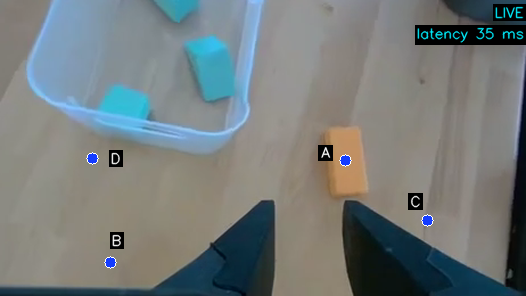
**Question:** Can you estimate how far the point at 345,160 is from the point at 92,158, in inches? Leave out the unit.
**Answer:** 8

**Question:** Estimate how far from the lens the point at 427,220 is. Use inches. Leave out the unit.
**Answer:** 14

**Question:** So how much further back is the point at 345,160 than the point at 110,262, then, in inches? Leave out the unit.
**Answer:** 2

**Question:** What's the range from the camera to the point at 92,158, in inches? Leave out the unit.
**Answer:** 12

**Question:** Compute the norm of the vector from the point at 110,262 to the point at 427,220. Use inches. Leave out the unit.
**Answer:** 11

